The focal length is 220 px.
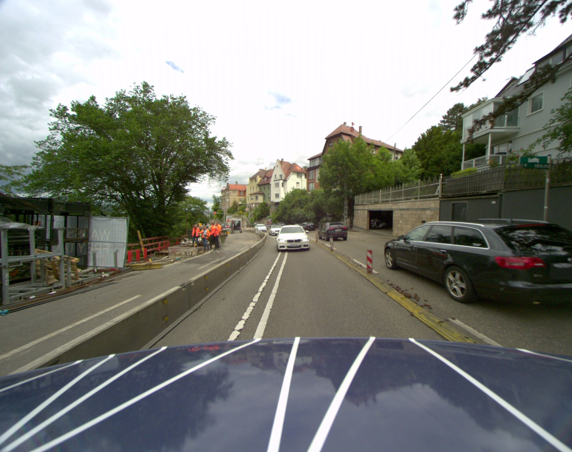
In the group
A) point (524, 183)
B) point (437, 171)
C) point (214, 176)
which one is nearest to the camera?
point (524, 183)

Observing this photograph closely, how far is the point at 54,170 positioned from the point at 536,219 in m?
26.7

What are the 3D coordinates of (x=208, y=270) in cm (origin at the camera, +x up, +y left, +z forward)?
(-169, 289, 857)

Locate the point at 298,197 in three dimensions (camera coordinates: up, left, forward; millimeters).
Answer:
(6541, -2991, 50656)

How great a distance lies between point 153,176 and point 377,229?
2204 cm

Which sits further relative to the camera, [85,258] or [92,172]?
[92,172]

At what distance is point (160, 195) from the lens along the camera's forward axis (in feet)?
61.5

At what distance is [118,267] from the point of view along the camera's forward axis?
818cm

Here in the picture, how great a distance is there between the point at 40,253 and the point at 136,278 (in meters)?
2.48

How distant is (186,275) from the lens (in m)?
8.07

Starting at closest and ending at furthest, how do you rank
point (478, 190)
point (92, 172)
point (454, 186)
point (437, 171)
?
point (478, 190), point (454, 186), point (92, 172), point (437, 171)

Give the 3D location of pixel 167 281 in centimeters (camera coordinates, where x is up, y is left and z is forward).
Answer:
(-173, 365, 715)

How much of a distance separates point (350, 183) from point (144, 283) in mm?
26115

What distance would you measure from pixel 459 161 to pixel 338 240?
1938 centimetres

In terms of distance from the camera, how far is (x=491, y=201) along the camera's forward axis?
8.55 m

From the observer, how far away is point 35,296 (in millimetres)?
5626

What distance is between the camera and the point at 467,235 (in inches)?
150

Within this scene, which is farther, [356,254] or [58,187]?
[58,187]

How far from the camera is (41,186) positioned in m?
16.5

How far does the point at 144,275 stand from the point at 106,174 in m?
11.3

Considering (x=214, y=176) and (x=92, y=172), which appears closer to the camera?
(x=92, y=172)

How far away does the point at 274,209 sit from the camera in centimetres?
7647

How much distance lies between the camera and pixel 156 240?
69.2ft
